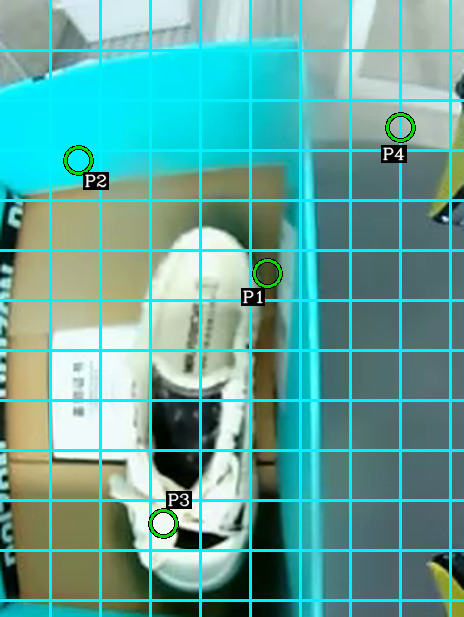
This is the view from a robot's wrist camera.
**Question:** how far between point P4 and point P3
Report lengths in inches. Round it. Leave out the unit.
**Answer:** 21

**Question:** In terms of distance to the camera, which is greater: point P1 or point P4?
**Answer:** point P4

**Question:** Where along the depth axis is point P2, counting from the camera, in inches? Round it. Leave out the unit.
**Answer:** 14

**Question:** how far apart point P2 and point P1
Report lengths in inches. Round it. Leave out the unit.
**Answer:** 7

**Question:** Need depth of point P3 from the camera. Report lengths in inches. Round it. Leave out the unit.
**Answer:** 10

